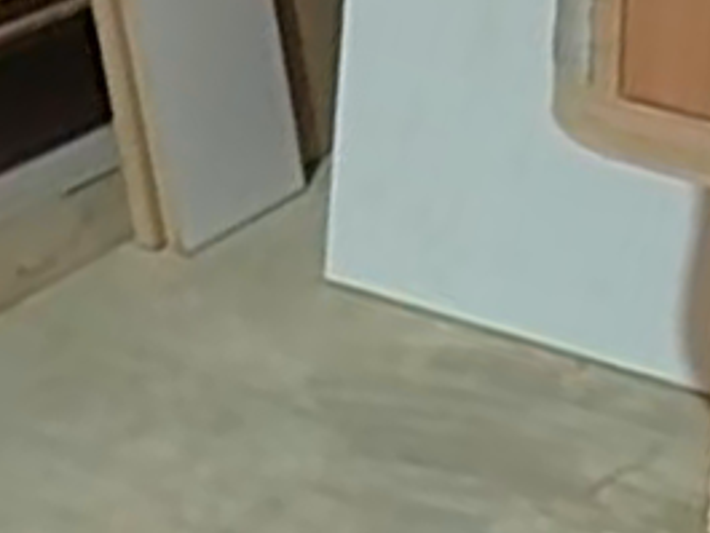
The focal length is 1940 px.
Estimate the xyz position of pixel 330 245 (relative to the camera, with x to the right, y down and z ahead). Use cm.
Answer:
(-2.0, -1.7, 156.3)

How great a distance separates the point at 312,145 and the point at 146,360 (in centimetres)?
32.7

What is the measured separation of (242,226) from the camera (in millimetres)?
1666

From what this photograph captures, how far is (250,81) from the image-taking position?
1670 mm

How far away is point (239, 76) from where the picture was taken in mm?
1661

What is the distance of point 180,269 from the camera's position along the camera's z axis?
1.609 m

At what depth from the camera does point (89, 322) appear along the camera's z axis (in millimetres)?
1517

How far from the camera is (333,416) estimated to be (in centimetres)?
141.9

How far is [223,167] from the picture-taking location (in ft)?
5.471

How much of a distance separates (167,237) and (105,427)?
0.278 metres

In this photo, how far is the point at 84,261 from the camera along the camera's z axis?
1.621 meters

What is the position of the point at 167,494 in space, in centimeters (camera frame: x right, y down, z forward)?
(-12.9, 15.7, 133.7)

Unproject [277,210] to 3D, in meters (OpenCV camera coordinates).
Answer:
(-0.068, -0.049, 1.689)

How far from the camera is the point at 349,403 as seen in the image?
1.435 metres
